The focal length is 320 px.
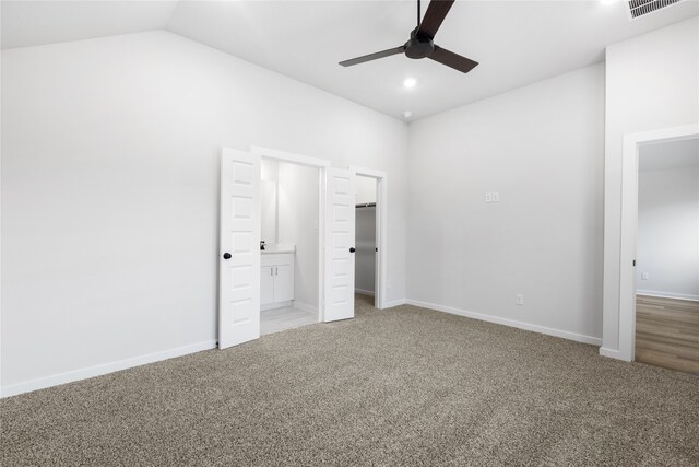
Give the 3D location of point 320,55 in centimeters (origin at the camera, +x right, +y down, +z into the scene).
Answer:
(-30, -185, 329)

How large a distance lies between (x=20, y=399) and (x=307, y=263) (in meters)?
3.16

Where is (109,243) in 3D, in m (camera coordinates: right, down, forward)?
(-1.97, 0.08, 2.62)

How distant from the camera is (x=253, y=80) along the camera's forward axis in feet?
11.5

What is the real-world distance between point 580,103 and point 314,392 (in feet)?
13.1

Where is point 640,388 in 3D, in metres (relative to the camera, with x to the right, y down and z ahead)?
(2.20, 1.17, 2.40)

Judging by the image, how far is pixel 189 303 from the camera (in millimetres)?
3043

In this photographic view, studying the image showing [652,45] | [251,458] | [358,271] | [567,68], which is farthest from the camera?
[358,271]

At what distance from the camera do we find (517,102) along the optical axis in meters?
3.99

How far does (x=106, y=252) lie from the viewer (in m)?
2.60

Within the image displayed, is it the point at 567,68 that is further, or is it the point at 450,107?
the point at 450,107

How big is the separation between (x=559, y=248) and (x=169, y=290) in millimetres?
4145

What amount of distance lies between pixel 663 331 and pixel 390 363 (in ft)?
11.9

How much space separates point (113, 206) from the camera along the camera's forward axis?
2.63 m

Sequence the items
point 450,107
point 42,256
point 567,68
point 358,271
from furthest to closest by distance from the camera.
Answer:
point 358,271
point 450,107
point 567,68
point 42,256

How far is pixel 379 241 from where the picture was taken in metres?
4.84

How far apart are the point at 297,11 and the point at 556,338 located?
4.17m

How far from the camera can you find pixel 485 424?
1926 mm

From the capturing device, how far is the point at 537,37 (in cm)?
294

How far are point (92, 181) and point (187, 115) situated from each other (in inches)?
39.4

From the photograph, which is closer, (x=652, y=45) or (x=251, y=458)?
(x=251, y=458)

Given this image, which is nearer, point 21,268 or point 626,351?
point 21,268

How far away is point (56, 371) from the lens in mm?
2406
